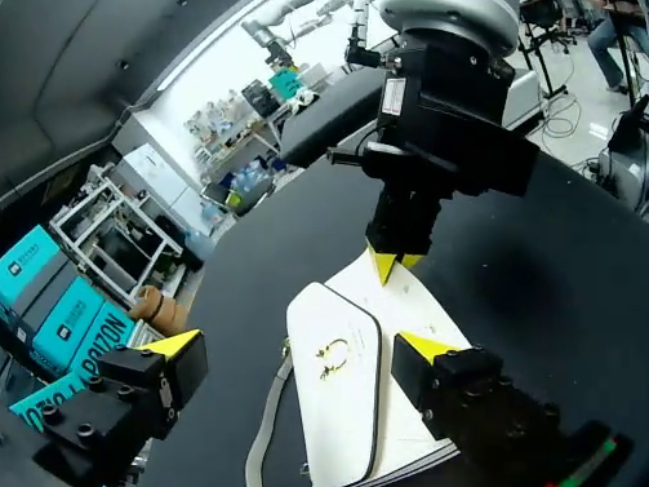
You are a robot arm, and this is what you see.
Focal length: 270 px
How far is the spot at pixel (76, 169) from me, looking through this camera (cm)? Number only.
343.9

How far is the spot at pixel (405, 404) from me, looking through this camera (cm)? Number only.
13.5

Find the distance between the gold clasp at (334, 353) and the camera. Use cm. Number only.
19.4

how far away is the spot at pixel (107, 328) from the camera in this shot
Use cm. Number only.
73.7

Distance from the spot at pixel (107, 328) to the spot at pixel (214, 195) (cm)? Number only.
120.4

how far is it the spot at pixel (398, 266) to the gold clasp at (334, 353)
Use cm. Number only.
8.7

